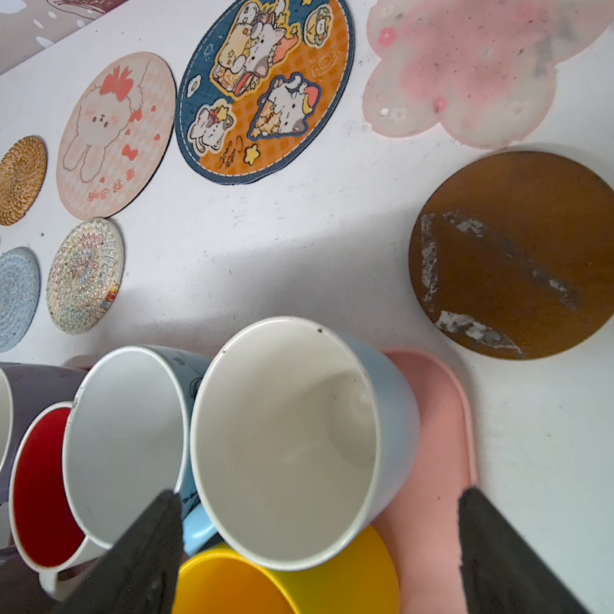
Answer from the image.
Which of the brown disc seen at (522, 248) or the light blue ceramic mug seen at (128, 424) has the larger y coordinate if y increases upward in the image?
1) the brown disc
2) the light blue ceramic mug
1)

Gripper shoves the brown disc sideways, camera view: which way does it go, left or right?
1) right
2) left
1)

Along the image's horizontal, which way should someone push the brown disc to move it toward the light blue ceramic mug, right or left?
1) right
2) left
2)

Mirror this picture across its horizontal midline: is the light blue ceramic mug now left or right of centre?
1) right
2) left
2)

